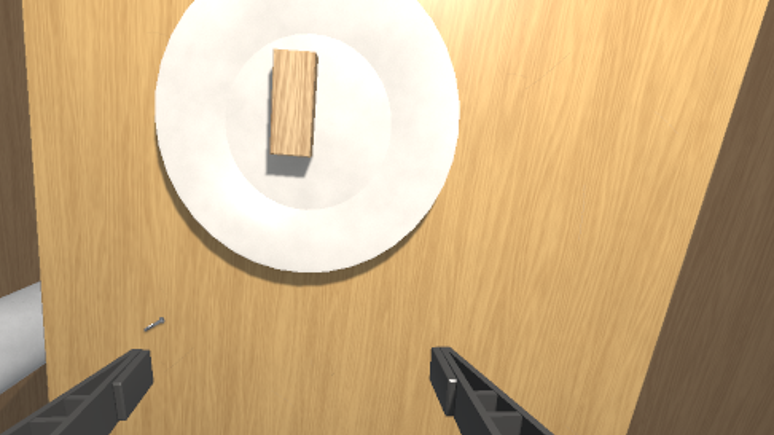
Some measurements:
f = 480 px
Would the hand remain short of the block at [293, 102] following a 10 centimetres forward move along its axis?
yes
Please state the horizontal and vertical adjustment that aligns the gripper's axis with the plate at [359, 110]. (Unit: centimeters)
3.4 centimetres right / 8.2 centimetres up
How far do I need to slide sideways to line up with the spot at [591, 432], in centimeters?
24.4 centimetres right
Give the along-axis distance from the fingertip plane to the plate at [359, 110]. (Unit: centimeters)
25.5 centimetres
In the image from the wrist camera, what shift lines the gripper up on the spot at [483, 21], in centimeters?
12.1 centimetres right / 14.2 centimetres up
